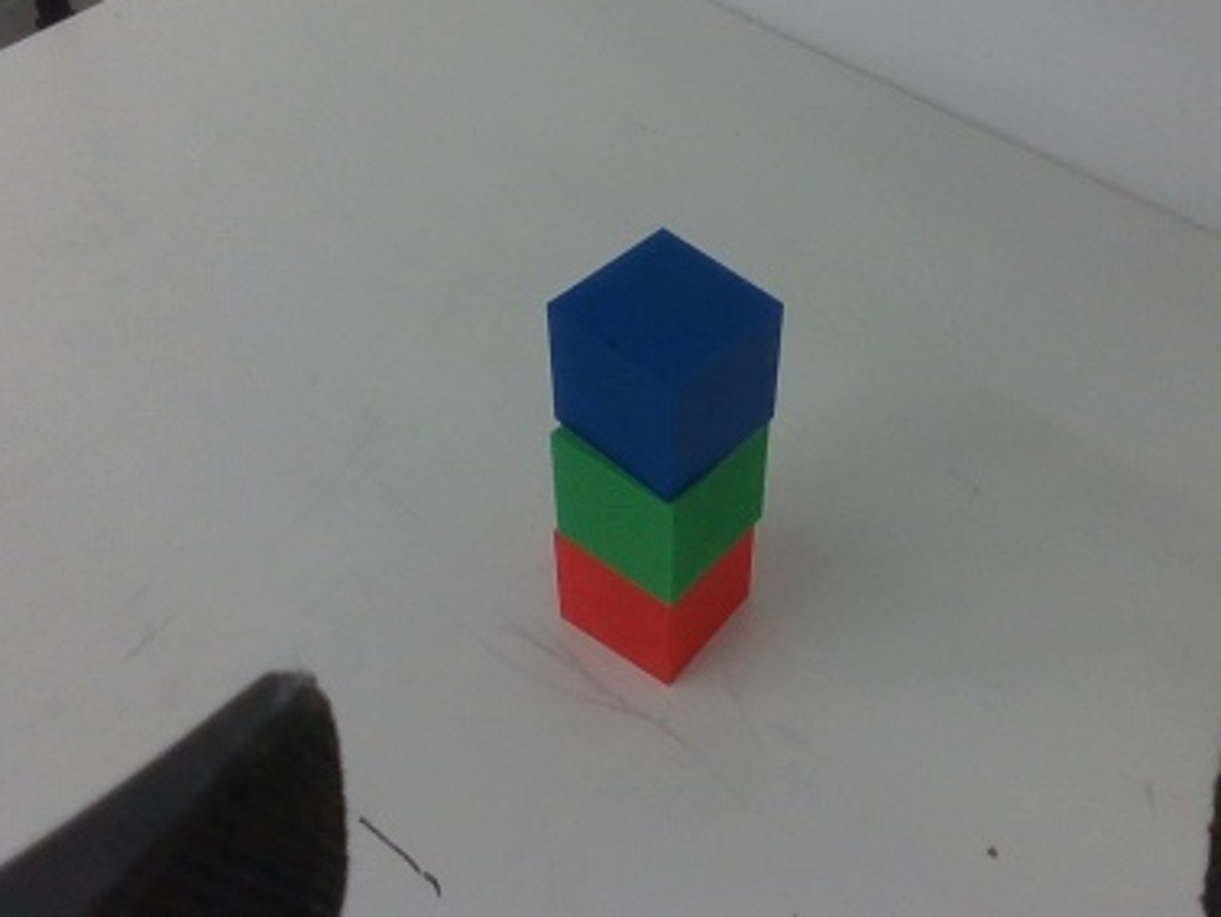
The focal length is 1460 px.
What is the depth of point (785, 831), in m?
0.481
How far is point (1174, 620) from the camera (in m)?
0.545
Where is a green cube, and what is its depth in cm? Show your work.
Location: (655, 539)
Opposite edges: (558, 516), (759, 516)
Apparent size = 759 − 558 = 201 px
True size ≈ 6.7 cm
Depth = focal length × true size ÷ apparent size = 1460 × 6.7 ÷ 201 = 48.7 cm
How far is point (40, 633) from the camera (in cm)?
52.0
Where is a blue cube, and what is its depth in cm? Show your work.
Location: (662, 328)
Opposite edges: (597, 445), (729, 269)
Apparent size = √((729 − 597)² + (445 − 269)²) = 220 px
True size ≈ 6.6 cm
Depth = focal length × true size ÷ apparent size = 1460 × 6.6 ÷ 220 = 43.8 cm
